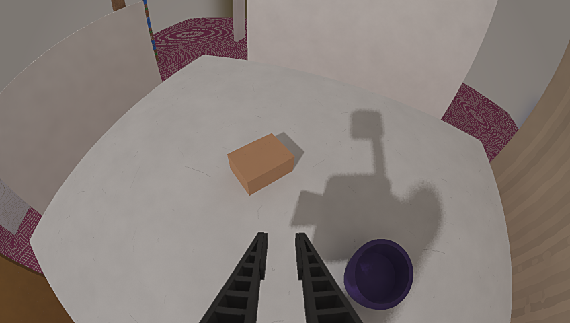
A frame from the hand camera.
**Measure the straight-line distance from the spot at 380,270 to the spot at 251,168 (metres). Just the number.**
0.163

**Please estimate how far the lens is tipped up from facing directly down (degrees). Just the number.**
39

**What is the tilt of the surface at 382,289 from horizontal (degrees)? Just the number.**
0

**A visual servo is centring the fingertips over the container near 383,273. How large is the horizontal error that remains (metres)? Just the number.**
0.092

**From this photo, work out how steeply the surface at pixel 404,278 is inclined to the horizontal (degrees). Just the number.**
84

